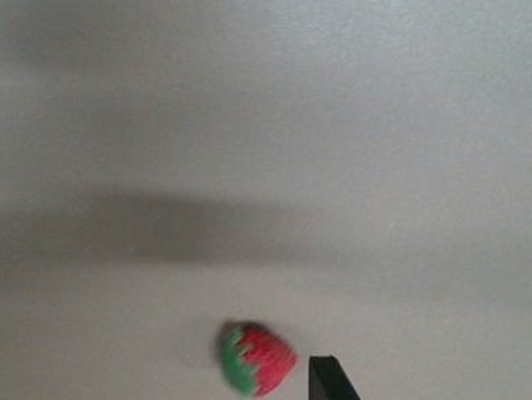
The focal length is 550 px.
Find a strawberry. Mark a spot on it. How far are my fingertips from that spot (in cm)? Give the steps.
Where the fingertips would meet: pixel (149, 369), depth ≈ 16.4 cm
Strawberry: pixel (257, 358), depth ≈ 24.5 cm
Forward = object depth - fingertip depth = 24.5 - 16.4 = 8.1 cm
Right of the fingertips ≈ 4.3 cm
Down from the fingertips ≈ 2.5 cm
Total distance = sqrt(forward^2 + right^2 + down^2) = sqrt(8.1^2 + 4.3^2 + 2.5^2) = 9.5 cm
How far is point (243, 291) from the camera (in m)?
0.258
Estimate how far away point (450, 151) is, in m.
0.234
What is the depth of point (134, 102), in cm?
23.0
